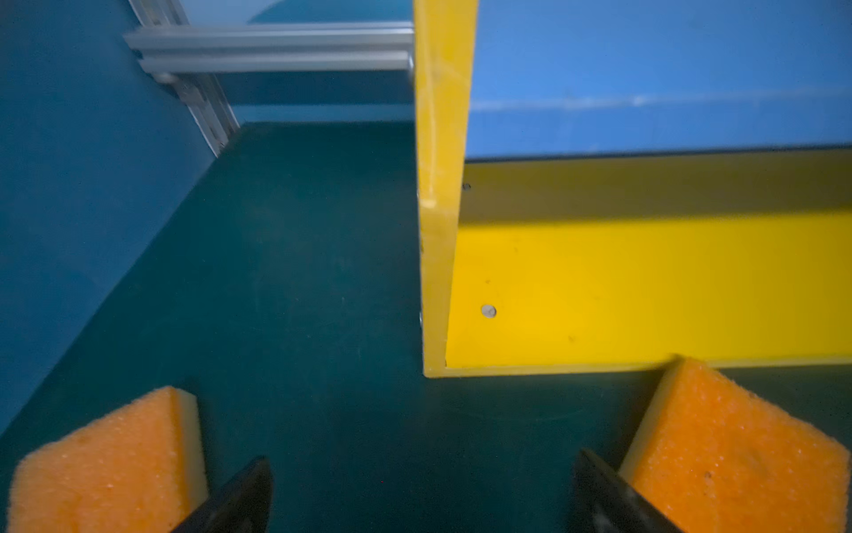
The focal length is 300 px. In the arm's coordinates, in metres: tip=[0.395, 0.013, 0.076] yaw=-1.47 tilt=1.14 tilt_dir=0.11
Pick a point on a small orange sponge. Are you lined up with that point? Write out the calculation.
Small orange sponge: at (120, 478)
Where the gripper would land if it went straight down: (420, 493)
Error right in the picture ≈ -0.140 m
Error up in the picture ≈ 0.005 m
Picture right, in the arm's axes = (cos(yaw), sin(yaw)) = (cos(-1.47), sin(-1.47)) = (0.101, -0.995)
Picture up, in the arm's axes = (-sin(yaw), cos(yaw)) = (0.995, 0.101)
Move = error right × picture right + error up × picture up = -0.140 × (0.101, -0.995) + 0.005 × (0.995, 0.101) = (-0.009, 0.140) m
Target = tip + move = (0.395, 0.013) + (-0.009, 0.140) = (0.386, 0.153) m
Distance to move = √((-0.009)² + 0.140²) = 0.140 m
Lined up (within 0.02 m)? 0.140 ≥ 0.02, so no
